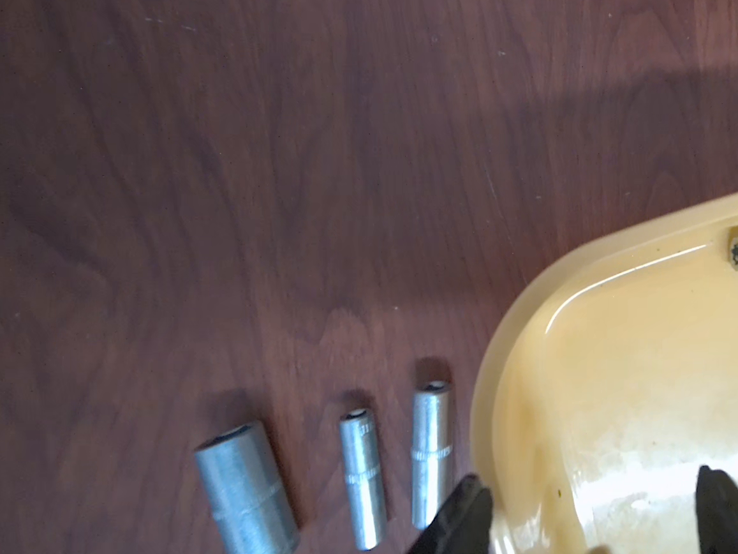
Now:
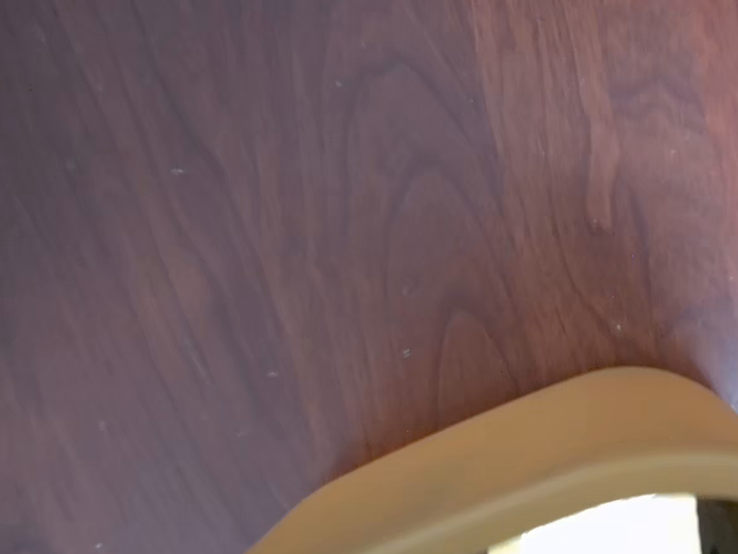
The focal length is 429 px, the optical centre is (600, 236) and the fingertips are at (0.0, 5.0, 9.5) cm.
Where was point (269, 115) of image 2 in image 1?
[565, 27]
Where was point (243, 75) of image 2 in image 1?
[553, 0]
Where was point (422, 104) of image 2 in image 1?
[658, 36]
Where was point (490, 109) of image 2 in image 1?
[698, 45]
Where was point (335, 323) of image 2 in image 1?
[584, 168]
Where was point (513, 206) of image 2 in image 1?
[705, 107]
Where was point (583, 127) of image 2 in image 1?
out of view
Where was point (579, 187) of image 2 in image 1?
out of view
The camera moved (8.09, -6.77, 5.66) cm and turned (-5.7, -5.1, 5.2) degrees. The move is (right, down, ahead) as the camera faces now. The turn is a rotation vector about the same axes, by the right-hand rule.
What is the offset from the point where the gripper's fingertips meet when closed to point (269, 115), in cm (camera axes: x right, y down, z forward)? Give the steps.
In image 1: (565, 27)
Lens distortion: small
With the camera's turn undone = (565, 27) rotated by (5.7, 5.1, -5.2) degrees = (581, -25)
Disparity in x = 581 − 269 = 312 px
Pixels from centre = 581 − 600 = -19 px
Depth = (focal length × move right − pixels from centre × move ahead) ÷ disparity = (429 × 8.09 − (-19) × 5.66) ÷ 312 = (3470.61 − (-107.54)) ÷ 312 = 3578.15 ÷ 312 = 11.5 cm
Right of the camera ≈ -8.9 cm
Down from the camera ≈ -3.0 cm
From the fingertips = (right, down, depth) − fingertips = (-8.9, -3.0, 11.5) − (0.0, 5.0, 9.5) = (-8.9, -8.0, 2.0) cm
Would the fingertips close on that exact spot? no
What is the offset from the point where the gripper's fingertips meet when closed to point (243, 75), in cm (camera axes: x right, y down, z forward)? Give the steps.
In image 1: (553, 0)
Lens distortion: small
With the camera's turn undone = (553, 0) rotated by (5.7, 5.1, -5.2) degrees = (565, -53)
Disparity in x = 565 − 243 = 322 px
Pixels from centre = 565 − 600 = -35 px
Depth = (focal length × move right − pixels from centre × move ahead) ÷ disparity = (429 × 8.09 − (-35) × 5.66) ÷ 322 = (3470.61 − (-198.1)) ÷ 322 = 3668.71 ÷ 322 = 11.4 cm
Right of the camera ≈ -9.5 cm
Down from the camera ≈ -4.0 cm
From the fingertips = (right, down, depth) − fingertips = (-9.5, -4.0, 11.4) − (0.0, 5.0, 9.5) = (-9.5, -9.0, 1.9) cm
Would the fingertips close on that exact spot? no
